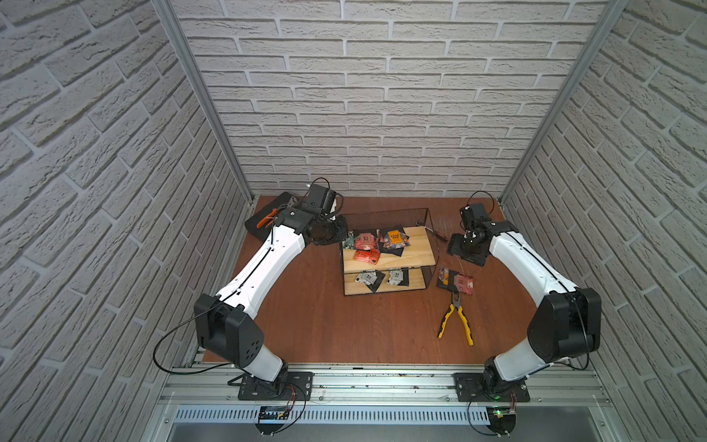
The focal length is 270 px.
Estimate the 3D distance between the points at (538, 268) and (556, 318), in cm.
10.0
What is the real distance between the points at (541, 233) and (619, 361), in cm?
44.5
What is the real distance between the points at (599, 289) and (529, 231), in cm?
35.9
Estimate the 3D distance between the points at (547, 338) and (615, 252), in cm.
45.1
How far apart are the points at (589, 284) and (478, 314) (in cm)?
32.7
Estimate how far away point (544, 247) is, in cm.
99.5
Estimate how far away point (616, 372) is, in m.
0.717
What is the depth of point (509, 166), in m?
1.136
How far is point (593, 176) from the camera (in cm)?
77.7
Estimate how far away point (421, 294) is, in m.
0.939
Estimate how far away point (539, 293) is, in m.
0.487
